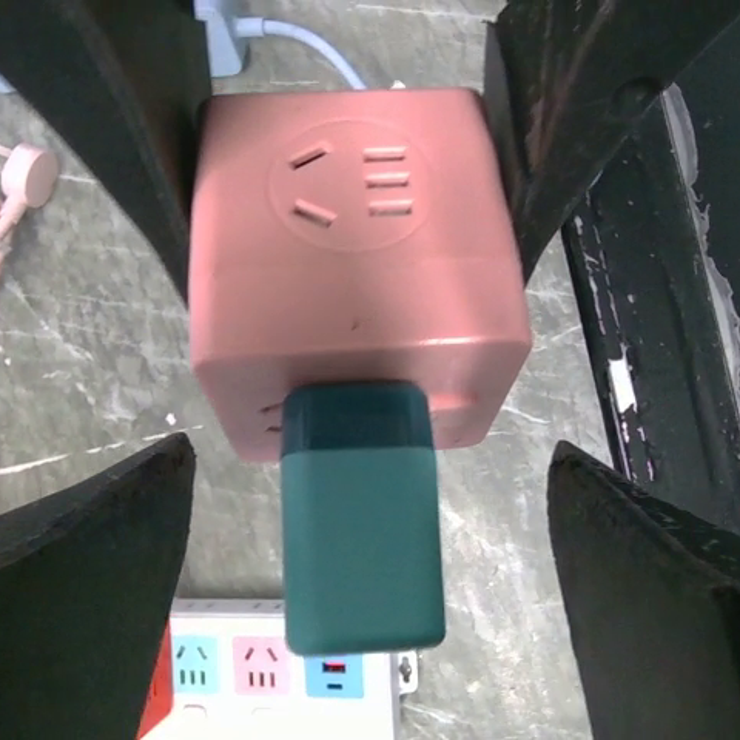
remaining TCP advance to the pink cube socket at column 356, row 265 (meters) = 0.008
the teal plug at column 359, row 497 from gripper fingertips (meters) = 0.040
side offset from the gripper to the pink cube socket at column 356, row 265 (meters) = left by 0.001
